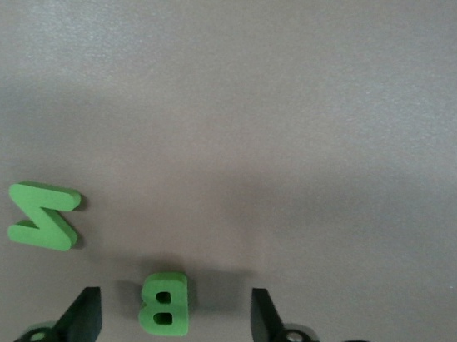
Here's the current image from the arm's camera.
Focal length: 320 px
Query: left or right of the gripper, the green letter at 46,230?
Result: Left
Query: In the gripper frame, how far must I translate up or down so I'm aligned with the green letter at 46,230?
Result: 0.044m up
